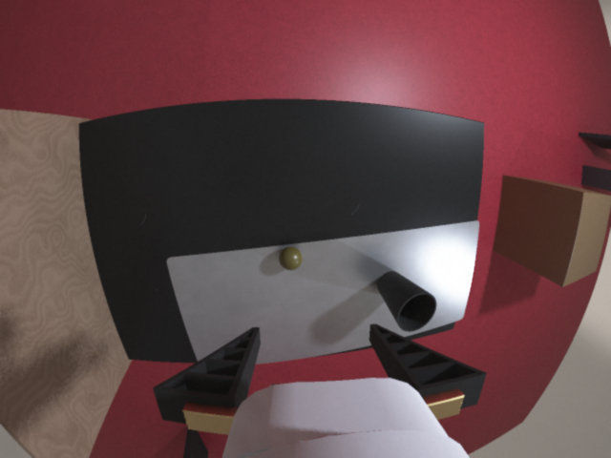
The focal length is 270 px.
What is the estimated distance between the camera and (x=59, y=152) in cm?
29.8

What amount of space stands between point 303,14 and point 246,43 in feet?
1.094

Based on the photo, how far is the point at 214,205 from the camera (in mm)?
426

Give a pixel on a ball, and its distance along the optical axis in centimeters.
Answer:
(290, 259), 43.0 centimeters

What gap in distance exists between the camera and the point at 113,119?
355 millimetres

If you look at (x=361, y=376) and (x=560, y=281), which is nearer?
(x=560, y=281)

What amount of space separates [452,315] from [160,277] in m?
0.654

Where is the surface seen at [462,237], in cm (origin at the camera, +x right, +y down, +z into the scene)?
(34.1, 1.8, 52.4)

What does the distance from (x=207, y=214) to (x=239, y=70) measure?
103.9 centimetres

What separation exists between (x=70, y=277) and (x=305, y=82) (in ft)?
4.100

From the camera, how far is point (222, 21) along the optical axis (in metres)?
1.043

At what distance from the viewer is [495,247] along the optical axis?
164.4 centimetres

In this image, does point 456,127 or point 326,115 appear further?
point 456,127

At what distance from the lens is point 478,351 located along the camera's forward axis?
2.006m

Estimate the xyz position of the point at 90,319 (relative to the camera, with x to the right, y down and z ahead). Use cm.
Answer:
(-39.2, 16.4, 36.7)

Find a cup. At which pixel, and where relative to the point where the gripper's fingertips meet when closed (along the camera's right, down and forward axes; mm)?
[400,295], offset (152, 48, 273)

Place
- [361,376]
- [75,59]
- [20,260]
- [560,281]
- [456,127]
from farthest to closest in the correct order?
[361,376] > [560,281] > [75,59] > [456,127] > [20,260]

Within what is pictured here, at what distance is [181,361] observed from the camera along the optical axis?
49.8cm

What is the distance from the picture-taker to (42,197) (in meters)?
0.265
